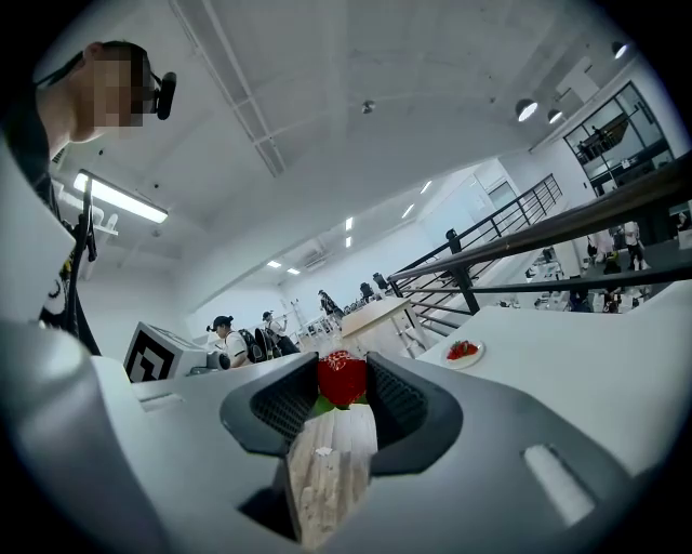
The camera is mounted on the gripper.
Checking: how far is pixel x=253, y=205 from my camera right now? 2.43 meters
Find the distance between the small white plate @ x=467, y=363 and the camera. 0.39 meters
camera to pixel x=369, y=181 distance pls 2.50 meters
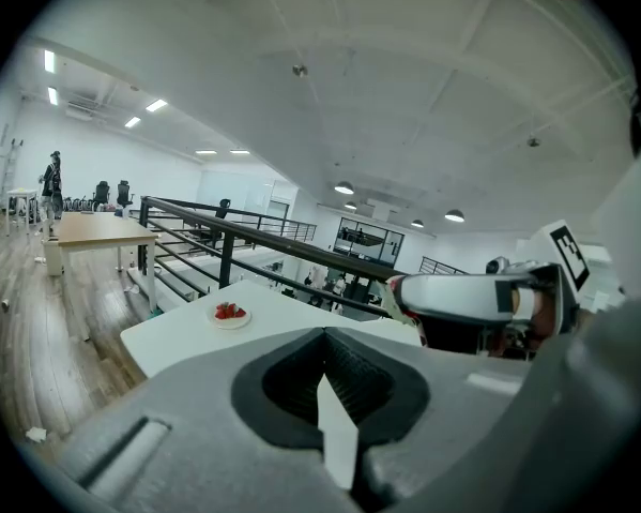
Checking: how far is the small white plate @ x=230, y=315 from my camera right now? 0.50 meters
Find the distance between pixel x=372, y=117 and the camera. 2.74 meters
camera to pixel x=368, y=257 distance pls 8.18 meters
